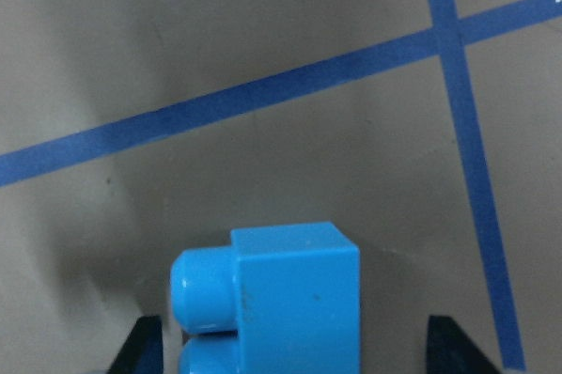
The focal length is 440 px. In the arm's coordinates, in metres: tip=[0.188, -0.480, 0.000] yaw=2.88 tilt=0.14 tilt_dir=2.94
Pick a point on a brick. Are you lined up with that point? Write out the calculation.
Brick: pixel (280, 307)
Spot straight below the gripper: (297, 323)
Error right in the picture ≈ -0.010 m
Error up in the picture ≈ 0.018 m
Picture right, in the arm's axes = (cos(yaw), sin(yaw)) = (cos(2.88), sin(2.88)) = (-0.966, 0.259)
Picture up, in the arm's axes = (-sin(yaw), cos(yaw)) = (-0.259, -0.966)
Move = error right * picture right + error up * picture up = -0.010 * (-0.966, 0.259) + 0.018 * (-0.259, -0.966) = (0.005, -0.020) m
Target = tip + move = (0.188, -0.480) + (0.005, -0.020) = (0.193, -0.500) m
Distance to move = sqrt(0.005^2 + (-0.020)^2) = 0.021 m
Lined up (within 0.02 m)? 0.021 >= 0.02, so no
